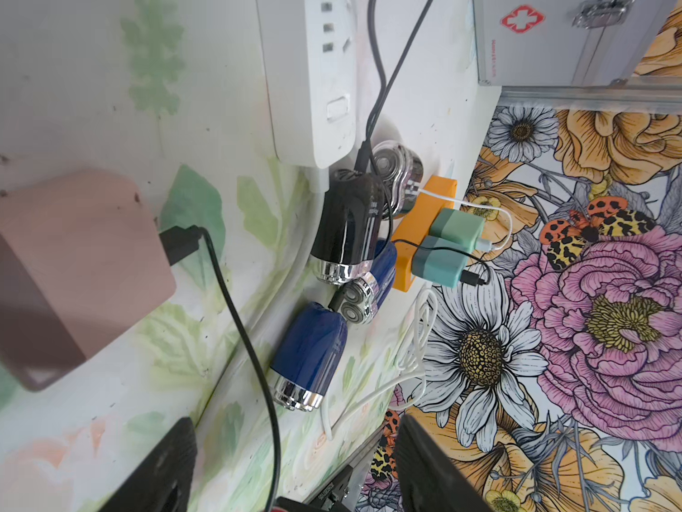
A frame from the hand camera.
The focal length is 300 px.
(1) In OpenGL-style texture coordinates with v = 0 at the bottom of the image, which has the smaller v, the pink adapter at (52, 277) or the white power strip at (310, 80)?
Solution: the pink adapter
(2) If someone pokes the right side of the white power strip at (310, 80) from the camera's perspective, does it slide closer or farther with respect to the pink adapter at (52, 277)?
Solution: closer
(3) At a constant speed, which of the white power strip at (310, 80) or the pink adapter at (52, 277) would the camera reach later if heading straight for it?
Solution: the white power strip
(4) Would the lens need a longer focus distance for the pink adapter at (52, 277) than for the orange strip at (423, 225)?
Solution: no
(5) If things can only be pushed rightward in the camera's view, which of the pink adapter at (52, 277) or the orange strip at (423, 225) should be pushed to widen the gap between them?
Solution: the orange strip
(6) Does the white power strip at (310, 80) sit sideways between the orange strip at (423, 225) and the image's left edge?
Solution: yes
